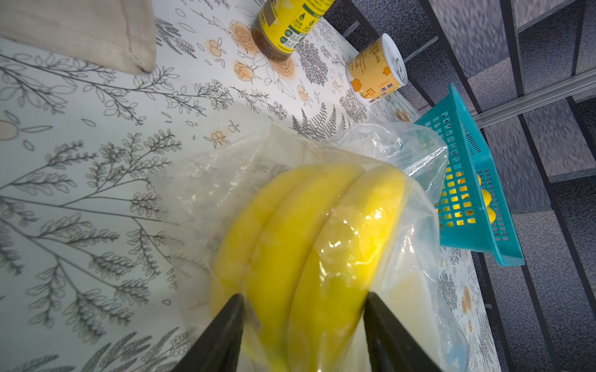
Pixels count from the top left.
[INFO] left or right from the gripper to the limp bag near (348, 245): right
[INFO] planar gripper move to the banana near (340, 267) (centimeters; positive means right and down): [1, -3]
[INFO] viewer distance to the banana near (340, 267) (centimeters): 8
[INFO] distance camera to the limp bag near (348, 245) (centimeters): 8
